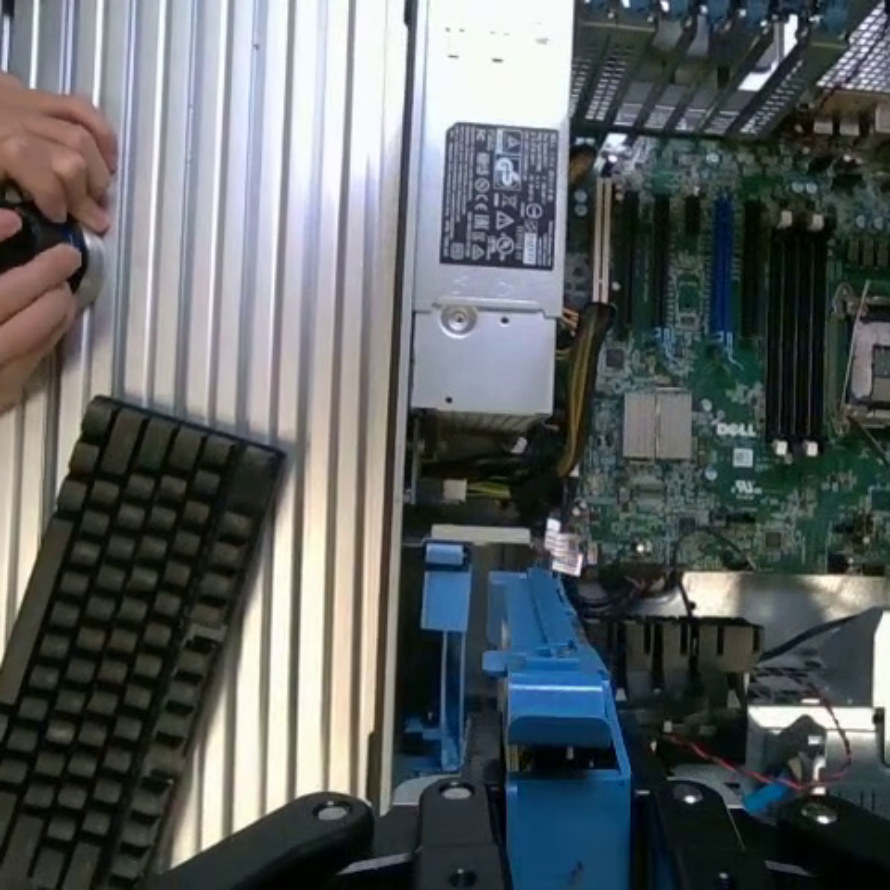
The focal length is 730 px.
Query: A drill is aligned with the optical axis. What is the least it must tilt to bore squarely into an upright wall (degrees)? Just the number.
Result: 87
